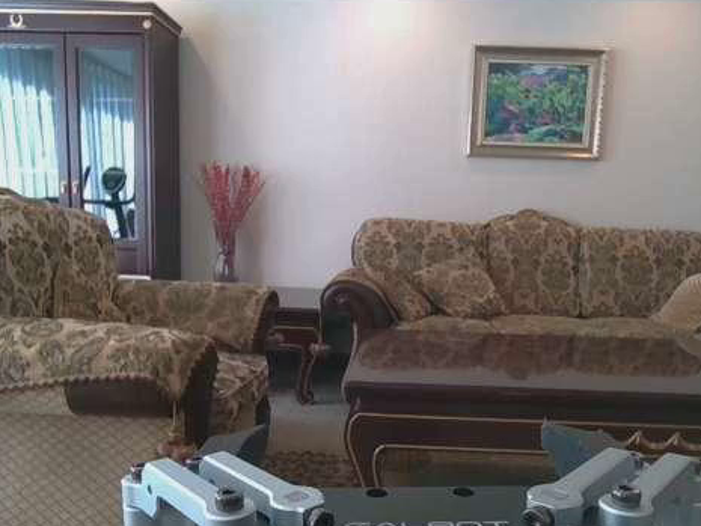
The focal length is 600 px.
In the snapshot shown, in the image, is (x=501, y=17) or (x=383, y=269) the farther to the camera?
(x=501, y=17)

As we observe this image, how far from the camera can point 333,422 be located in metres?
2.684

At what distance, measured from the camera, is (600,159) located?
140.06 inches

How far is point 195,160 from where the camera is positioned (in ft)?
12.345

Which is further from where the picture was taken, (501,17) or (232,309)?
(501,17)

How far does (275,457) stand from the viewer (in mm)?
2297

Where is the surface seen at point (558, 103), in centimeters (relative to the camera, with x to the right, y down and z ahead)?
(124.2, -95.2, 354.7)

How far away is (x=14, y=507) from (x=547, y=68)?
337.4 centimetres

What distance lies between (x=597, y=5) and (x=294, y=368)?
281.6cm

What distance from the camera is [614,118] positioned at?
11.596ft

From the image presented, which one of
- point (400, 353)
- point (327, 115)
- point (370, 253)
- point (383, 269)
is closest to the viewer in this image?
point (400, 353)

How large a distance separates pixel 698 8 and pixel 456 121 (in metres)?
1.544

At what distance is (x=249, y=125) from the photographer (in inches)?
146.54

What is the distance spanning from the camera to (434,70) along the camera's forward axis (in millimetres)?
3607

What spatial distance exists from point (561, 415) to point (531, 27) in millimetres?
2687

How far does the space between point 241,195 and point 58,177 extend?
3.356ft

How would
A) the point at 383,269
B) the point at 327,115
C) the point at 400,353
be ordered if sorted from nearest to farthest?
1. the point at 400,353
2. the point at 383,269
3. the point at 327,115

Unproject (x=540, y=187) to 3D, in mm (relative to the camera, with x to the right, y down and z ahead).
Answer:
(1156, -457, 3600)

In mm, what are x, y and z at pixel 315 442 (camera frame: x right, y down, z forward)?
(-147, 763, 2487)

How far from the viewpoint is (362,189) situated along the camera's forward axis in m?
3.688

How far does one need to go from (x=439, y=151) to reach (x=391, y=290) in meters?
1.119

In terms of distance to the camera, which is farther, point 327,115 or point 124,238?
point 327,115

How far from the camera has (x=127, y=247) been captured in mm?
3400
